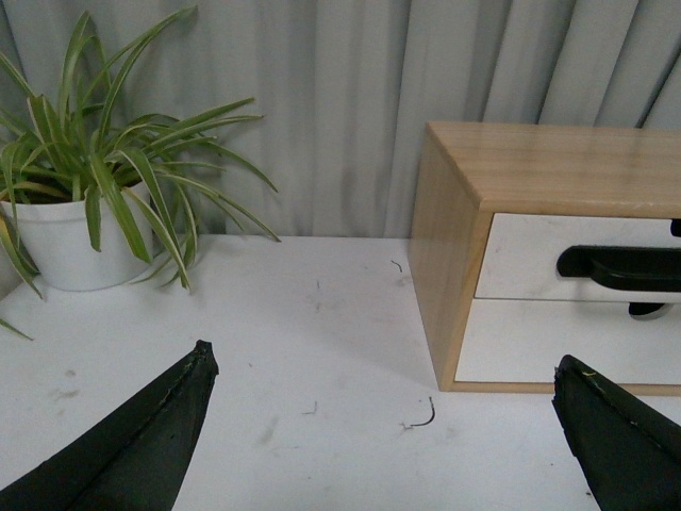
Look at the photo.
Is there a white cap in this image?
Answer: No
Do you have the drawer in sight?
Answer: Yes
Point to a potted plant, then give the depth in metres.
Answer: (64, 240), 0.493 meters
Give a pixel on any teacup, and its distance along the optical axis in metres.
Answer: I can't see the teacup here.
